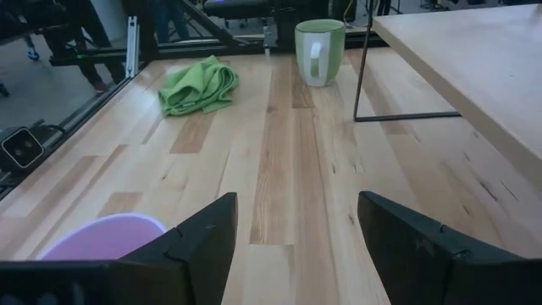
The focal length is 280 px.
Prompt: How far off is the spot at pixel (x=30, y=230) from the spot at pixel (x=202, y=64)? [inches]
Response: 14.8 in

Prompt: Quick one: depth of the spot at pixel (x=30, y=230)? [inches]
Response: 11.8 in

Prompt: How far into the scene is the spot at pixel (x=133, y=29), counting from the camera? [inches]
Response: 26.0 in

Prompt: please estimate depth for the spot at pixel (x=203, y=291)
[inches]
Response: 2.7 in

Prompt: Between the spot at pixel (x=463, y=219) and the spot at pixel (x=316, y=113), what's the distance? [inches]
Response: 9.9 in

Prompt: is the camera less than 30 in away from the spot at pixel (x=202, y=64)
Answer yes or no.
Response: yes

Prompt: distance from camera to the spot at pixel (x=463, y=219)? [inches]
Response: 10.8 in

